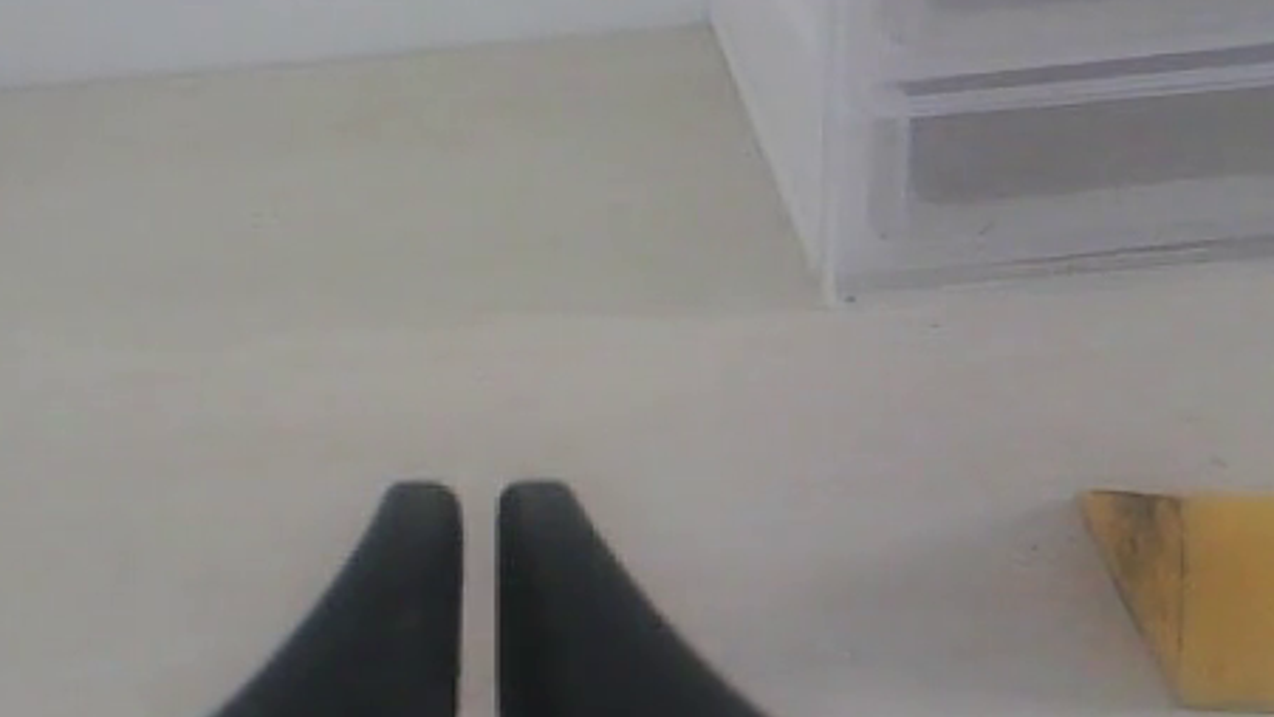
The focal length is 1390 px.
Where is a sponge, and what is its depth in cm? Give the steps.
Pixel: (1230, 597)
Edge pixels: (1205, 709), (1212, 494)
Span in the image = sqrt((1212 - 1205)^2 + (709 - 494)^2) = 215 px
True span: about 5.1 cm
Depth = focal length * true span / span in the image = 1390 * 5.1 / 215 = 33.0 cm
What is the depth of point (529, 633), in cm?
8.8
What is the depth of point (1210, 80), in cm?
43.2
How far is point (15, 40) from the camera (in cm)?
68.7
